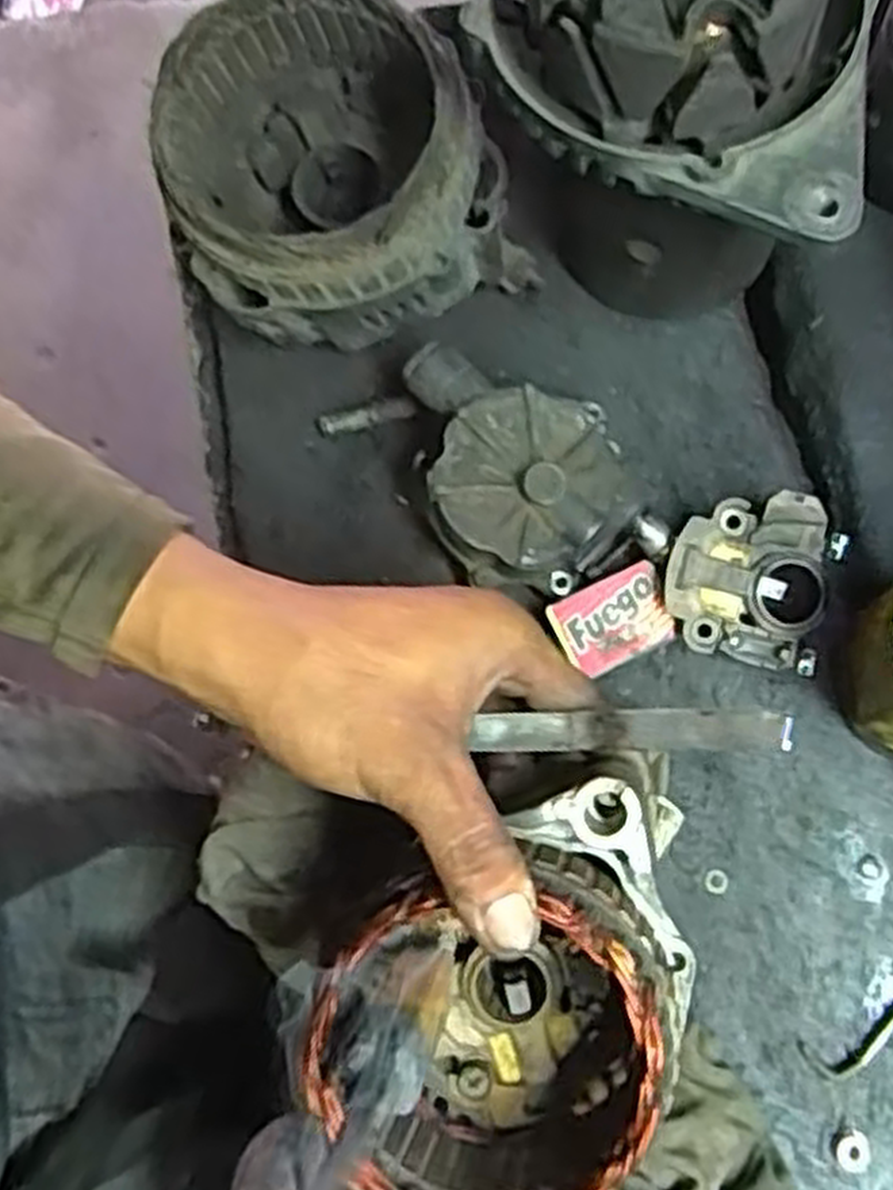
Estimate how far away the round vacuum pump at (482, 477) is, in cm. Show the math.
Edges: (404, 365), (608, 561)
Actual span ≈ 12.7 cm
Span in pixels = √((608 − 404)² + (561 − 365)²) = 283 px
Focal length ≈ 1040 px
Depth = focal length × actual span ÷ span in pixels = 1040 × 12.7 ÷ 283 = 46.7 cm
